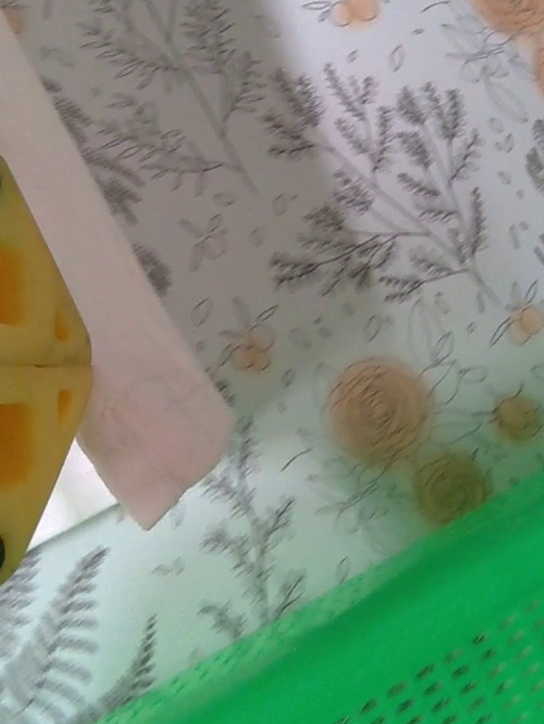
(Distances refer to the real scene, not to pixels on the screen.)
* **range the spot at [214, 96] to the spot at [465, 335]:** 13.0 cm.
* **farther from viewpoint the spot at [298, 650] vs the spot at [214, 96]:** The spot at [214, 96].
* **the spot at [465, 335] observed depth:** 21.0 cm.
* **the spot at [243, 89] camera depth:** 20.3 cm.
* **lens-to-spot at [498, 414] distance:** 21.1 cm.
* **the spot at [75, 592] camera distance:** 18.6 cm.
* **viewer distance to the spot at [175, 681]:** 18.6 cm.
